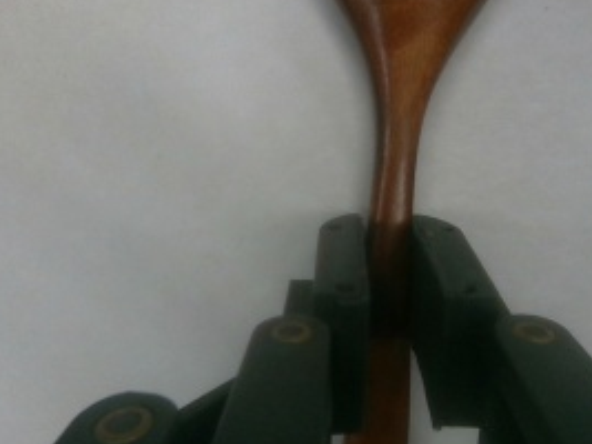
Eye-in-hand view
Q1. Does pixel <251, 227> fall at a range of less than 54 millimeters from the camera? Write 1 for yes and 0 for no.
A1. 0

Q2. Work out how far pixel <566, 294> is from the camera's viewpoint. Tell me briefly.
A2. Depth: 107 millimeters.

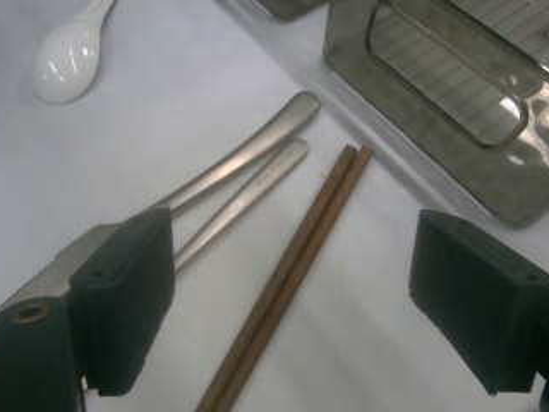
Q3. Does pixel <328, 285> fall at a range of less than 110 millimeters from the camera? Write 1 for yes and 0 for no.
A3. 0

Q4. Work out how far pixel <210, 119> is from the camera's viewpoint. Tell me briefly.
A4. Depth: 217 millimeters.

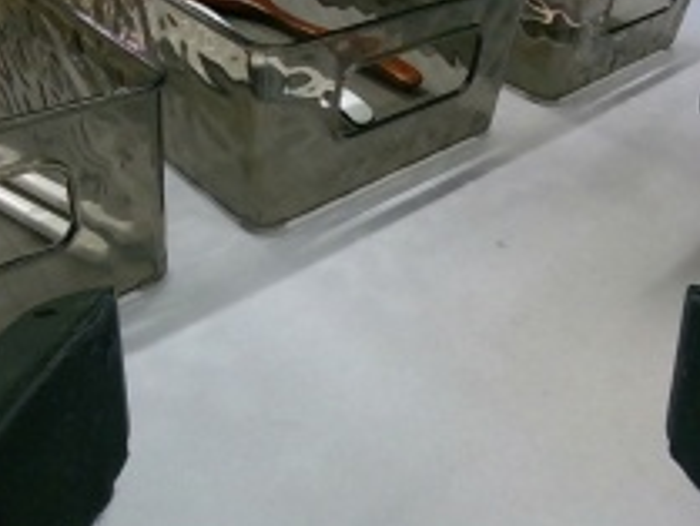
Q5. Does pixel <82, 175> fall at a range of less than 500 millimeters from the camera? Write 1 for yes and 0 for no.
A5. 1

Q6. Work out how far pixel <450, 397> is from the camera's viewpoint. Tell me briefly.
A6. Depth: 231 millimeters.

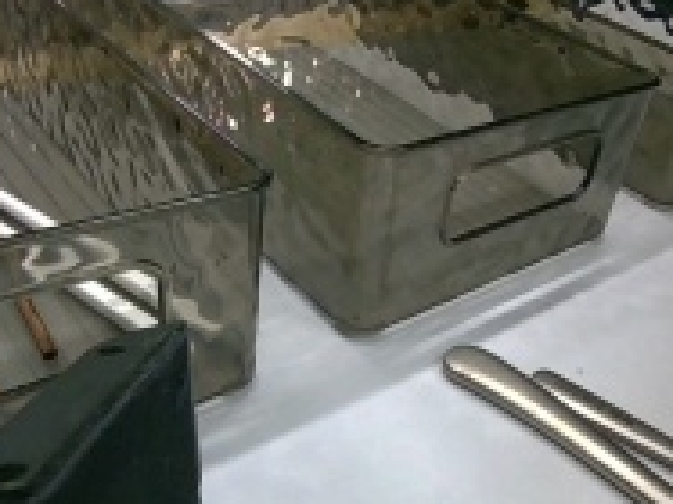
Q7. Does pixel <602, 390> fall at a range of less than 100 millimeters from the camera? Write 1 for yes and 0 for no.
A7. 0

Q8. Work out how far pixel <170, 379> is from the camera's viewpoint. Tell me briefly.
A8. Depth: 92 millimeters.

